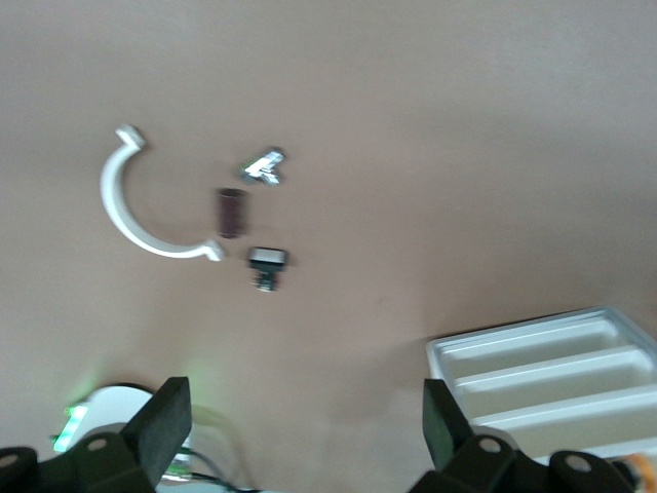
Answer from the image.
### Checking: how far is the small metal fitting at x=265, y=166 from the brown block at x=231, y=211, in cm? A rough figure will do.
7

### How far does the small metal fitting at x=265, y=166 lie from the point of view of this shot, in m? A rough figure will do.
0.49

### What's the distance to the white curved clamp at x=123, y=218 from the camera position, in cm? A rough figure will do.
52

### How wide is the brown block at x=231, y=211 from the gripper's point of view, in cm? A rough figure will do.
4

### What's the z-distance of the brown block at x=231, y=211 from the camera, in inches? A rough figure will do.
20

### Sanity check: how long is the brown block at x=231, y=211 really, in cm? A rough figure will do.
7

